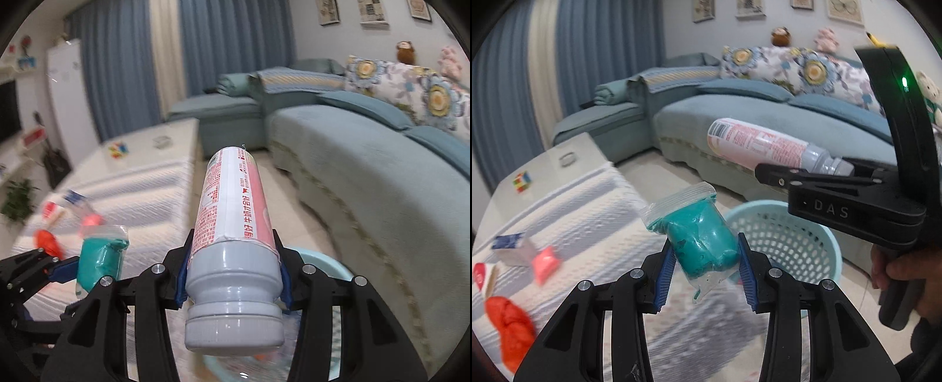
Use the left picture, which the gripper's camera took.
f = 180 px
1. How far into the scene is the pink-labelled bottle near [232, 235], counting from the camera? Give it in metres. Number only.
0.078
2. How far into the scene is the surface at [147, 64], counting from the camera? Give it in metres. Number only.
1.632
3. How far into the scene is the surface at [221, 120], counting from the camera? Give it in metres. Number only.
1.216
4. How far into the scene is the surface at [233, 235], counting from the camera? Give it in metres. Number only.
0.078
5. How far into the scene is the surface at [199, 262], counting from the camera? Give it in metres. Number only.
0.072
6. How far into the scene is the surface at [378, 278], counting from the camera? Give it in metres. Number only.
0.390
